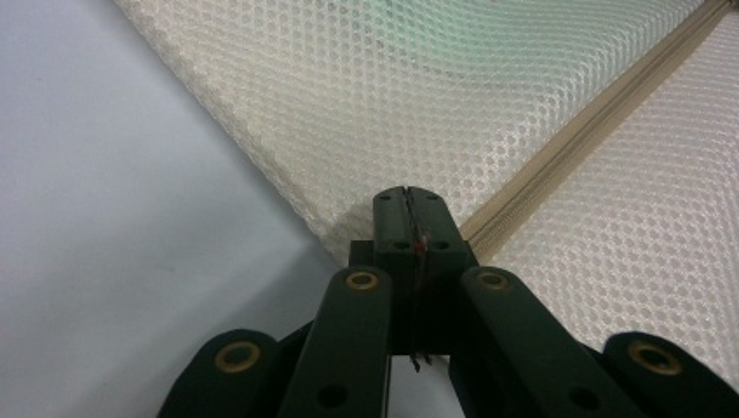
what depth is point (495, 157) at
approx. 12.3 cm
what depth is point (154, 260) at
approx. 10.0 cm
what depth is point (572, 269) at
approx. 10.5 cm
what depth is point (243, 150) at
approx. 11.3 cm
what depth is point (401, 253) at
approx. 7.4 cm
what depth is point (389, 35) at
approx. 13.4 cm
